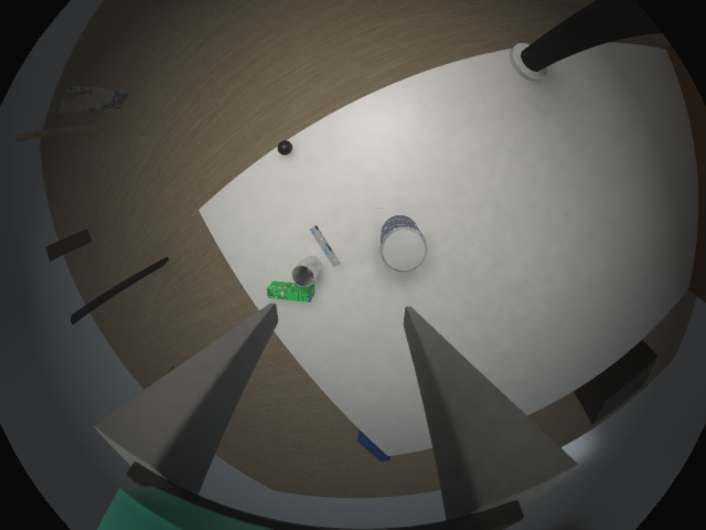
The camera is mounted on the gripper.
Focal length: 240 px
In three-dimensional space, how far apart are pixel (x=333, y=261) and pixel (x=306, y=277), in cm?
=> 6.7
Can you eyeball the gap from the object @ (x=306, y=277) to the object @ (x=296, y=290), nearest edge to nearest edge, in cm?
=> 2.8
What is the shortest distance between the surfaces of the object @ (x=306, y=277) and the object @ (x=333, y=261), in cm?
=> 1.8
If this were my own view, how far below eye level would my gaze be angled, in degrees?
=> 67
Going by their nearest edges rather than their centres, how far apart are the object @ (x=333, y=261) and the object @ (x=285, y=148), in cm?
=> 15.3
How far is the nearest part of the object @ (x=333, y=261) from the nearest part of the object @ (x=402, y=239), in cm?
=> 10.0
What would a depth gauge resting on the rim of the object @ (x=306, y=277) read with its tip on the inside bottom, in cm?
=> 6.5
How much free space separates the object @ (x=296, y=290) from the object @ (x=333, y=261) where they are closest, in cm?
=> 6.5
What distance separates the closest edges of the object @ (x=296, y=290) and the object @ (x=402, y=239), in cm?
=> 18.0
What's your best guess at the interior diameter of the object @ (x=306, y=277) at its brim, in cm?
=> 4.2
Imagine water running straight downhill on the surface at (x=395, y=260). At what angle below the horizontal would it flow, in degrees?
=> 1
